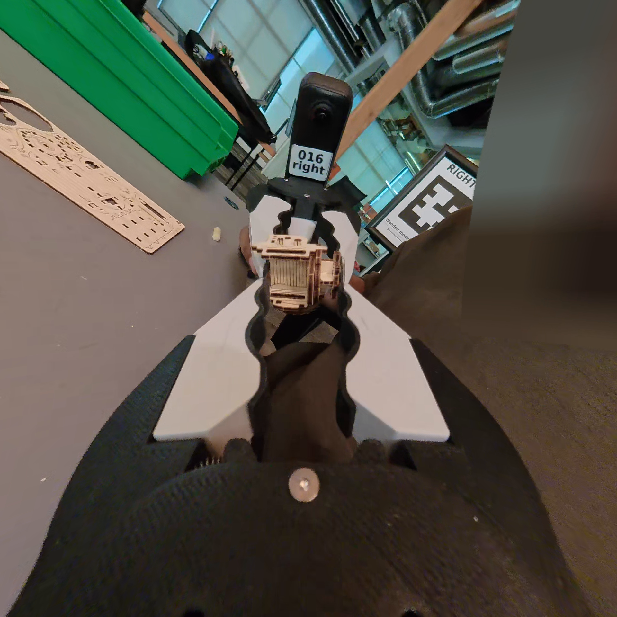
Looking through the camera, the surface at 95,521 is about 4.9 cm away.
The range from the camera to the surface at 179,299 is 22.2 cm.
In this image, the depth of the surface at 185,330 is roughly 20.4 cm.
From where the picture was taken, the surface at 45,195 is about 18.9 cm away.
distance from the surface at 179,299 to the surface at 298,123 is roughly 18.3 cm
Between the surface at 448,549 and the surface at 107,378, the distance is 16.5 cm.
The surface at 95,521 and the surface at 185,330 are 16.7 cm apart.
